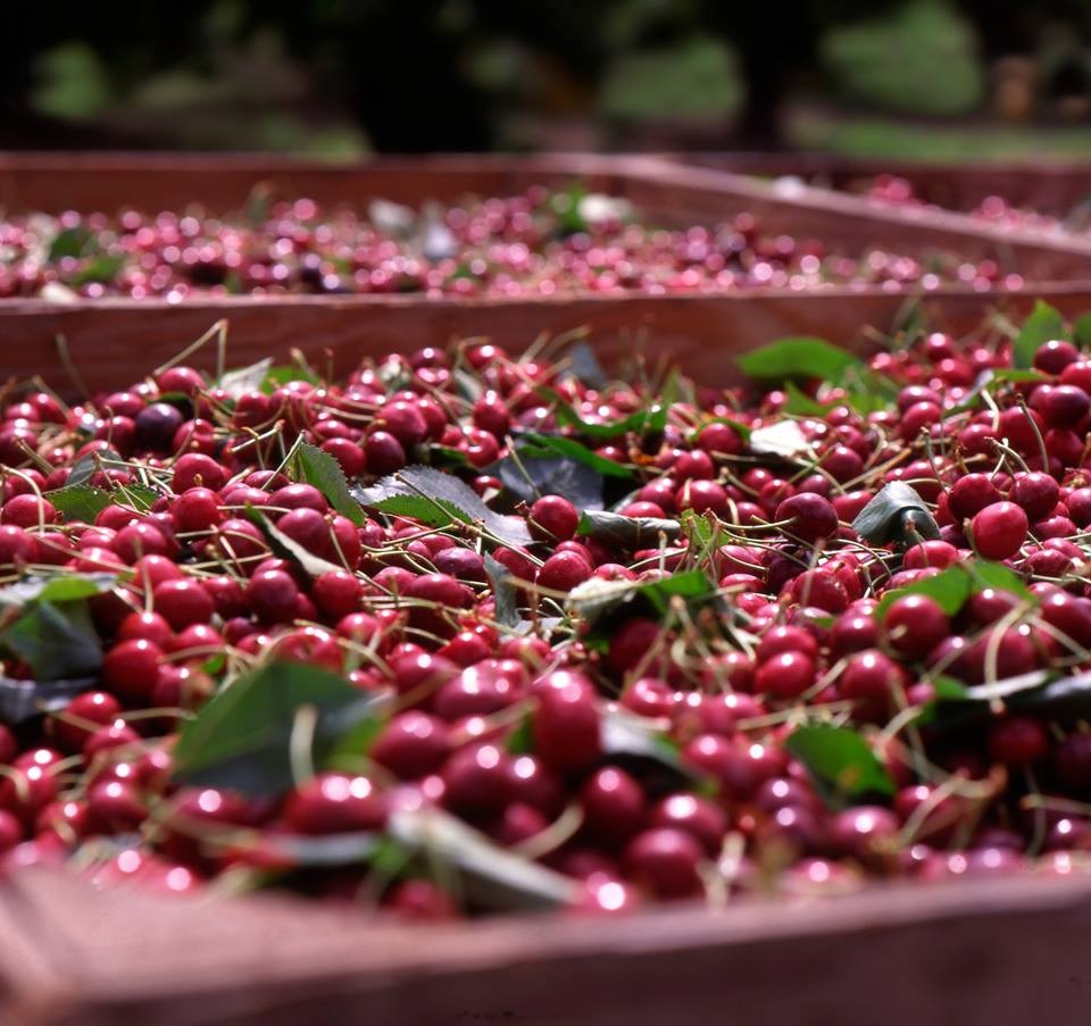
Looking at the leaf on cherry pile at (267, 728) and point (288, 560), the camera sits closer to the leaf on cherry pile at (267, 728).
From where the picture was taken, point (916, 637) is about 74.4 cm away.
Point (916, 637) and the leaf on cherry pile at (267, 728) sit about 22.4 cm from each other.
